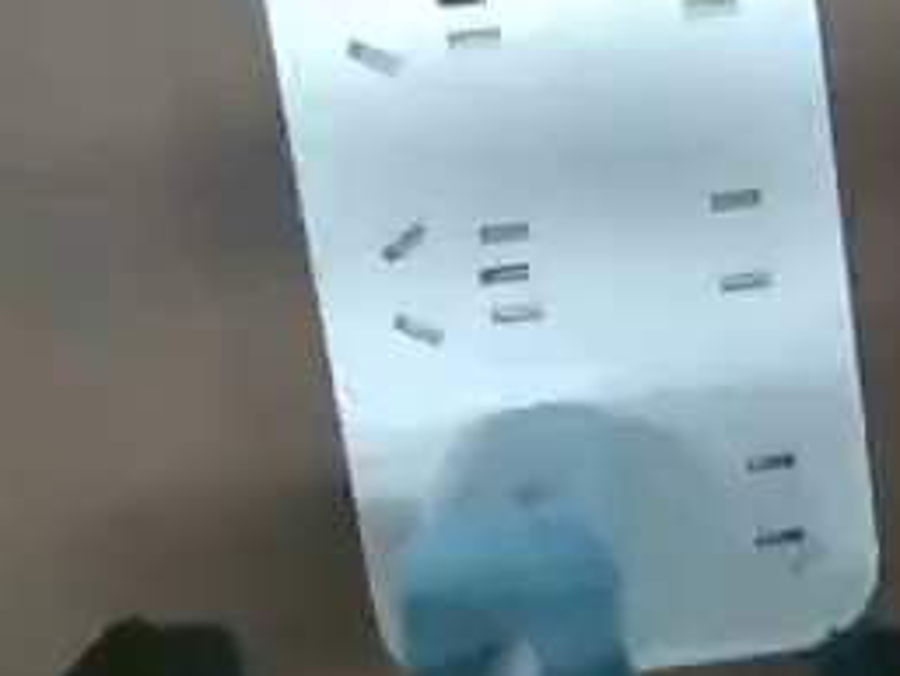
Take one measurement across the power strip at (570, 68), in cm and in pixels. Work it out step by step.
Real span ≈ 8.1 cm
Edges: (286, 113), (822, 29)
Span in the image = √((822 − 286)² + (113 − 29)²) = 543 px
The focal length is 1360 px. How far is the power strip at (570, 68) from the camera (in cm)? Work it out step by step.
Depth = focal length × real span ÷ span in the image = 1360 × 8.1 ÷ 543 = 20.3 cm
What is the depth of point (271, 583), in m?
0.24
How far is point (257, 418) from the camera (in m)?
0.23
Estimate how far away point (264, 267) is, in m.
0.23
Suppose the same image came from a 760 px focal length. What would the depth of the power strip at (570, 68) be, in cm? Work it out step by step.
Depth = focal length × real span ÷ span in the image = 760 × 8.1 ÷ 543 = 11.3 cm
